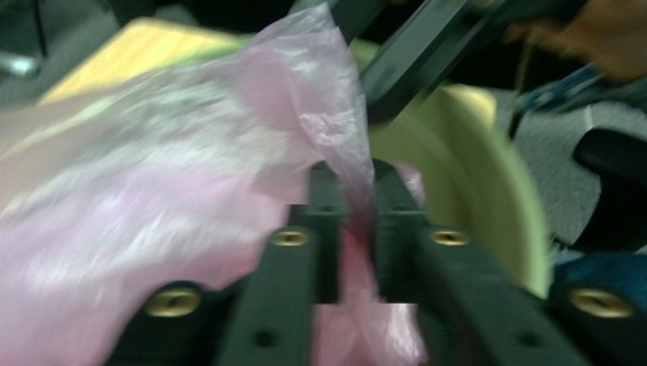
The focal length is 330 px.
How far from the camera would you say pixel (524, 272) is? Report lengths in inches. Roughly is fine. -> 5
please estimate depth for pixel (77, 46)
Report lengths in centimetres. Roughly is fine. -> 158
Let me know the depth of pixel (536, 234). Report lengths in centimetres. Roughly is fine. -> 13
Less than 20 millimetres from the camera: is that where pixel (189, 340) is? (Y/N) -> N
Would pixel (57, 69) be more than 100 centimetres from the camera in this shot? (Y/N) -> Y
